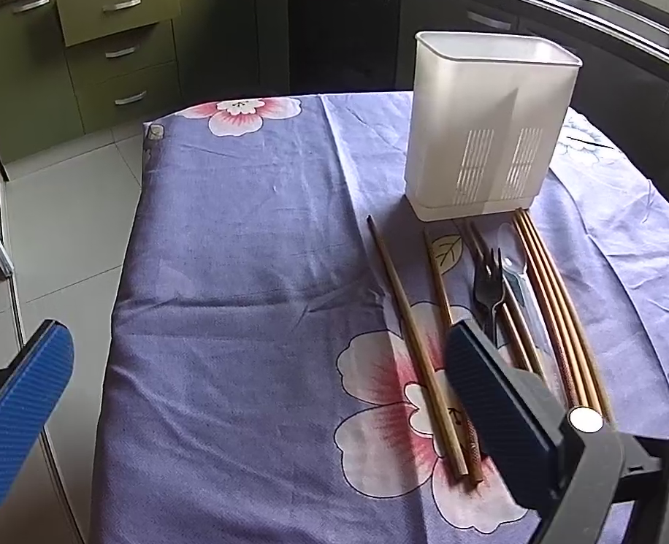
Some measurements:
**How far does pixel (79,307) lie from the point of view of this shot, in centimetres? A rough figure will do. Number only.**
116

**is pixel (502,173) further away than 50 cm from cam**
No

**Estimate the camera's range to pixel (529,215). Use centimetres. A rough figure will do. Number only.**
42

**Looking at this photo, what's the depth of pixel (222,372), in centimetres? A rough figure will do. Number only.**
29

**What depth would a depth sensor at the camera report for pixel (507,404), in centimetres? A rough figure will do. Number only.**
9

**Pixel (502,173) from pixel (529,215), distance, in centimetres? A rough figure will do. Number only.**
7

**I'd like to know the distance between pixel (507,404) and pixel (28,229). Use centimetres. A rough figure will do. Number only.**
170

